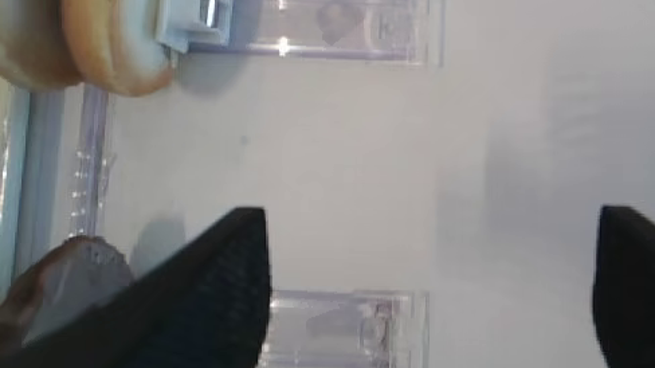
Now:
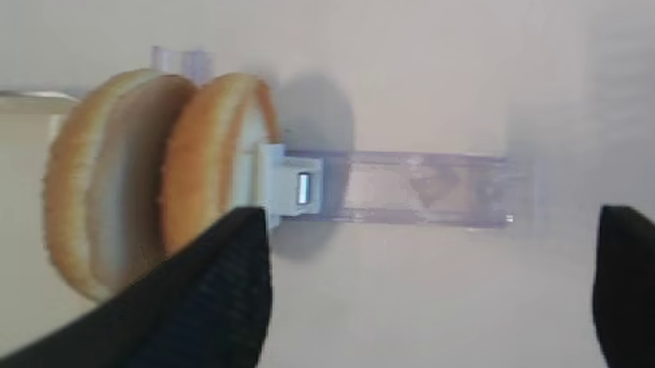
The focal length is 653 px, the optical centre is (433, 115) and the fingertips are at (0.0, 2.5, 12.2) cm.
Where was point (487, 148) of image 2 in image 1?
out of view
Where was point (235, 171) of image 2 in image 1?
out of view
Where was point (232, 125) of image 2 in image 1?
out of view
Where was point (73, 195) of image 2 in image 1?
out of view
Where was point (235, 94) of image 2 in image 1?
out of view
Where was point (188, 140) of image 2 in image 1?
out of view
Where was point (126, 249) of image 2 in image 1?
[24, 12]
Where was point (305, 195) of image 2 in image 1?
[211, 20]
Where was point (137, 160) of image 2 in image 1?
out of view
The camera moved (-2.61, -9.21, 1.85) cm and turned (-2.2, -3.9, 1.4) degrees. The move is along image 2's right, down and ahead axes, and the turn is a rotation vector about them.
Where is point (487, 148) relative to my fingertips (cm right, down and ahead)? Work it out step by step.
Match in image 1: out of view, so can't triangulate
Estimated depth ≈ 31.0 cm
Right of the camera = (x - centre x) · depth / focal length = (487 - 433) · 31.0 / 653 = 2.6 cm
Down from the camera = (y - centre y) · depth / focal length = (148 - 115) · 31.0 / 653 = 1.6 cm
Offset = (right, down, depth) - fingertips = (2.6, 1.6, 31.0) - (0.0, 2.5, 12.2) = (2.6, -0.9, 18.8) cm
Is that point where the fingertips would close? no
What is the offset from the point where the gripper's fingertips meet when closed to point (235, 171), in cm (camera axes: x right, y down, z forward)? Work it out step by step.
Match in image 1: out of view, so can't triangulate
Estimated depth ≈ 23.6 cm
Right of the camera = (x - centre x) · depth / focal length = (235 - 433) · 23.6 / 653 = -7.2 cm
Down from the camera = (y - centre y) · depth / focal length = (171 - 115) · 23.6 / 653 = 2.0 cm
Offset = (right, down, depth) - fingertips = (-7.2, 2.0, 23.6) - (0.0, 2.5, 12.2) = (-7.2, -0.5, 11.4) cm
Is that point where the fingertips would close? no
